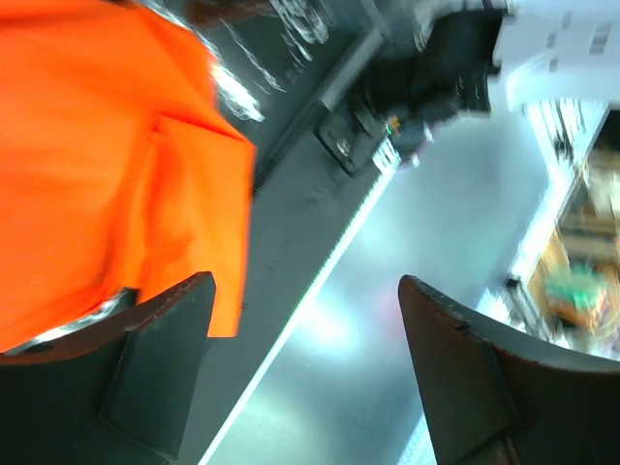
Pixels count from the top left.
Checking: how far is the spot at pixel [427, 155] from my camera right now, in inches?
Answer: approximately 20.1 in
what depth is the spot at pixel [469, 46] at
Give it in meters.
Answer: approximately 0.313 m
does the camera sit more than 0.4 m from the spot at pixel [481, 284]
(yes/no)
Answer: yes
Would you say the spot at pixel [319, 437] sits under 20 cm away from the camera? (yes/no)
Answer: no
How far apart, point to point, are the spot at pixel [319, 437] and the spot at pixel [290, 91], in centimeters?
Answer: approximately 40.4 cm
